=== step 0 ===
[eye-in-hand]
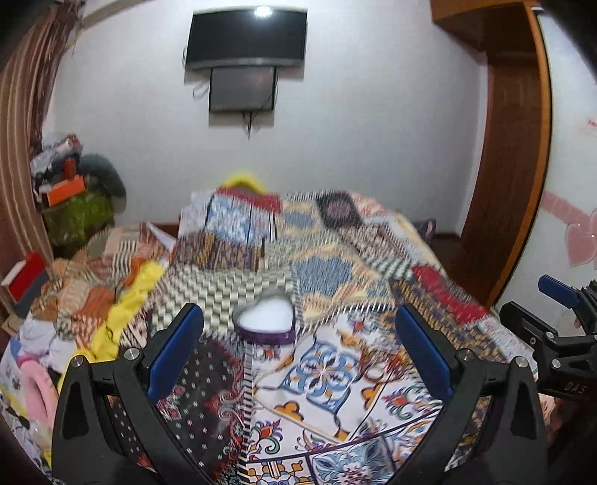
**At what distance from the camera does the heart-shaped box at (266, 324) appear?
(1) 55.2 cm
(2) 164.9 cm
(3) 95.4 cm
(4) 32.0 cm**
(4)

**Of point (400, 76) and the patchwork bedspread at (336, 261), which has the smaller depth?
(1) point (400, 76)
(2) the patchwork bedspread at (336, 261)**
(2)

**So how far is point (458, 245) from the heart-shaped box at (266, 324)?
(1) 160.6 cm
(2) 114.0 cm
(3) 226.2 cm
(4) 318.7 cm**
(3)

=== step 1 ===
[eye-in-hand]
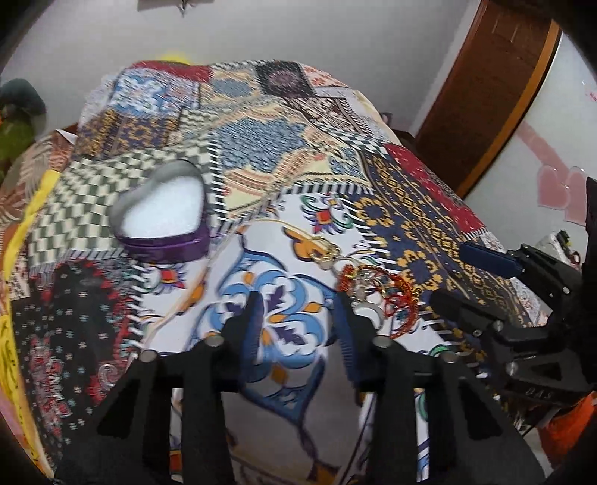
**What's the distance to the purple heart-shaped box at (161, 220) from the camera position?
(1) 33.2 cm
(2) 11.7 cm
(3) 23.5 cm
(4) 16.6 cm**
(4)

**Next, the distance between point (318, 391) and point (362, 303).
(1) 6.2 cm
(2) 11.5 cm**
(1)

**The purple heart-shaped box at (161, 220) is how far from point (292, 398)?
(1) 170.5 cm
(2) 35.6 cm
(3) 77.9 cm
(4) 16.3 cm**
(4)

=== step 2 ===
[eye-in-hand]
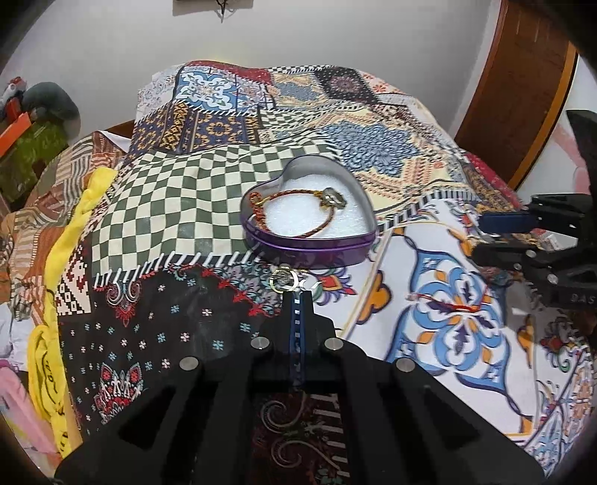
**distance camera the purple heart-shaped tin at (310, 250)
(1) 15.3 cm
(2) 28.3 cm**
(1)

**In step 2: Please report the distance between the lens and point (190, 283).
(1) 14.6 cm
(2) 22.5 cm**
(1)

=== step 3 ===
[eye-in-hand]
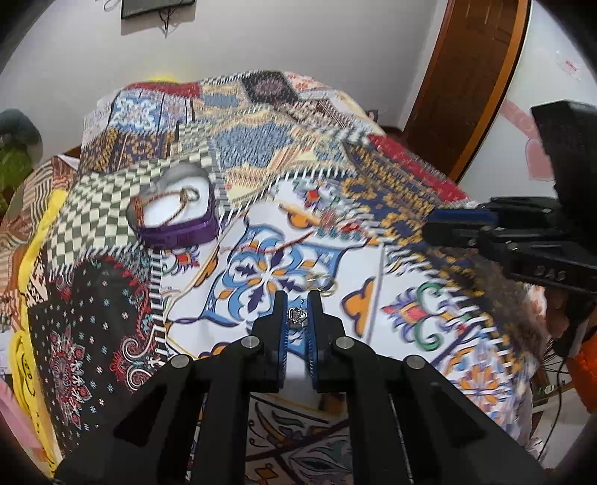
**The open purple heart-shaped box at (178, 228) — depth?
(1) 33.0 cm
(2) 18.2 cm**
(2)

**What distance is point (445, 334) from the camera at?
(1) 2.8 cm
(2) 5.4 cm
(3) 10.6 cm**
(3)

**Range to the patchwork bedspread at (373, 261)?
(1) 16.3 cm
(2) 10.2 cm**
(1)

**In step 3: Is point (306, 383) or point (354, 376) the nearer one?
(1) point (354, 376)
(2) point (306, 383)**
(1)

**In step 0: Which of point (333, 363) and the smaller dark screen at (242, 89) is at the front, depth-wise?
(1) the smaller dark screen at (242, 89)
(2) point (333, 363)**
(2)

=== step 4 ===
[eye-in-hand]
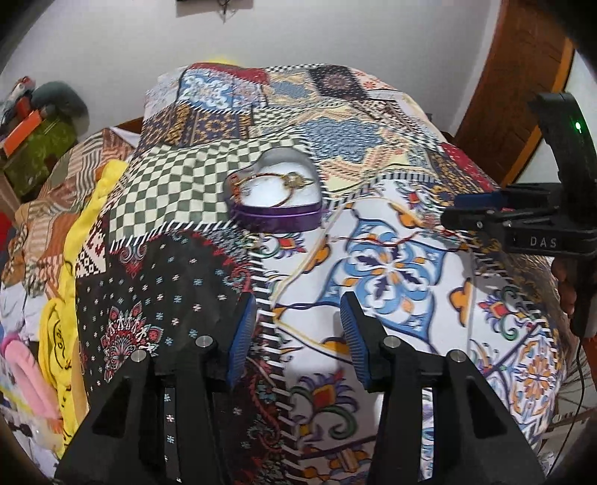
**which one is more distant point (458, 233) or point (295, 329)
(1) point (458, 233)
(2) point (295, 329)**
(1)

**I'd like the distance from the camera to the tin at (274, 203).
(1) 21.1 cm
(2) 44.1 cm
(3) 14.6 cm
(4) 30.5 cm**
(1)

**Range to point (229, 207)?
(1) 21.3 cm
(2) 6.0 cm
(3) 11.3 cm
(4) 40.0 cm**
(1)

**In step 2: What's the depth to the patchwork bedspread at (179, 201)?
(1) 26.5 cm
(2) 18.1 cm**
(2)

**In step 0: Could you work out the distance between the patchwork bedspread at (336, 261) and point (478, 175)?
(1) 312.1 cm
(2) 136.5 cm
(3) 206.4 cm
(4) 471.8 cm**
(3)

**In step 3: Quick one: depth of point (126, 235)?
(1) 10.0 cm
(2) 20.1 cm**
(2)

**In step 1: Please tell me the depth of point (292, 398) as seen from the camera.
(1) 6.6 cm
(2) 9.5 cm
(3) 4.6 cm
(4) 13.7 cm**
(2)

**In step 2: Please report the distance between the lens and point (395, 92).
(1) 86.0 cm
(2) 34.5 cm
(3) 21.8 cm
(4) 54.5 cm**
(4)

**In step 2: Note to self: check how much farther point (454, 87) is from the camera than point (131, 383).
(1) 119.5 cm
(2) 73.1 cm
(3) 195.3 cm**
(1)

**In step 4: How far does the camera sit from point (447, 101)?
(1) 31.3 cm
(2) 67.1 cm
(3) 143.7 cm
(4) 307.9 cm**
(3)

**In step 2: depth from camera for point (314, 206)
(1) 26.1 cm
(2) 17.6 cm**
(2)

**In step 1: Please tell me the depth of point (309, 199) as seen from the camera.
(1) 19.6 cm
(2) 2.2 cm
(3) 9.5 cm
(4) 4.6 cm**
(1)

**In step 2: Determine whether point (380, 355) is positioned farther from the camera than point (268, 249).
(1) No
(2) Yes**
(1)

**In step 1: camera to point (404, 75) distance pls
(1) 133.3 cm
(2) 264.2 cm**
(1)

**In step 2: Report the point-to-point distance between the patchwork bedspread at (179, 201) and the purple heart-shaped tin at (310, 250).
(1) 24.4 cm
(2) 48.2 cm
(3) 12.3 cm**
(3)

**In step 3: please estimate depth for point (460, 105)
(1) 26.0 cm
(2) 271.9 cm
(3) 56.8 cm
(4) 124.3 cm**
(4)

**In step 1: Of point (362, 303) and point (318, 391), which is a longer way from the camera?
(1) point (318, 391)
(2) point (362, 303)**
(2)

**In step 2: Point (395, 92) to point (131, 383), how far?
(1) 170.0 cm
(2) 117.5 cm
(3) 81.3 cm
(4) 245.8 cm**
(3)

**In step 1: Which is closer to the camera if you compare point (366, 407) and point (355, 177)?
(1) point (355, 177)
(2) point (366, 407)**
(2)

